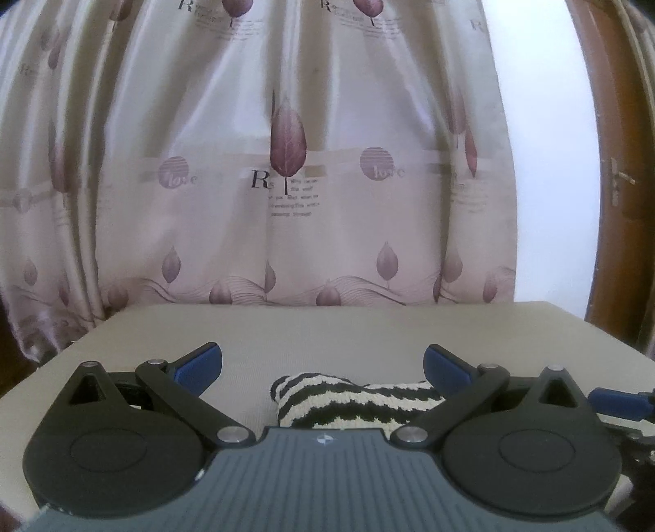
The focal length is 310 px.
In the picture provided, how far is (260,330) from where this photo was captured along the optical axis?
522 millimetres

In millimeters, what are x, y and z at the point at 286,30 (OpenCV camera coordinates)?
(-76, -448, 415)

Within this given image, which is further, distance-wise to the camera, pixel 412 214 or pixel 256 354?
pixel 412 214

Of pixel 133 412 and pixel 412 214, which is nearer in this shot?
pixel 133 412

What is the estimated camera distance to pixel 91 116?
39.4cm

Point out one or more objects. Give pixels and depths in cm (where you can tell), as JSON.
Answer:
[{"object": "brown wooden door", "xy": [614, 184]}, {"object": "beige table", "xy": [328, 327], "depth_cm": 54.4}]

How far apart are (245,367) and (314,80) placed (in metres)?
0.520

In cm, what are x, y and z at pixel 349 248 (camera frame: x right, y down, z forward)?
(4.5, -6.6, 65.5)

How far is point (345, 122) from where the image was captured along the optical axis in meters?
0.569

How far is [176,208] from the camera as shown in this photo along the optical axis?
529 millimetres

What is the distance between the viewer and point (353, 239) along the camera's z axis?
0.652m

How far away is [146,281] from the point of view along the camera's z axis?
1.835 ft

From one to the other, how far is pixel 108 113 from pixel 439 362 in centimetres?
65.8

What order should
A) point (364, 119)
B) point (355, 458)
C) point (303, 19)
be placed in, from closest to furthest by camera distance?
point (355, 458) < point (303, 19) < point (364, 119)

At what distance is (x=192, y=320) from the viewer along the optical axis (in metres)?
0.535

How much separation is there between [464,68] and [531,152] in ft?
0.994

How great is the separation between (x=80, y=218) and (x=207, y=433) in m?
0.622

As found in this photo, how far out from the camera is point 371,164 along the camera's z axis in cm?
61.8
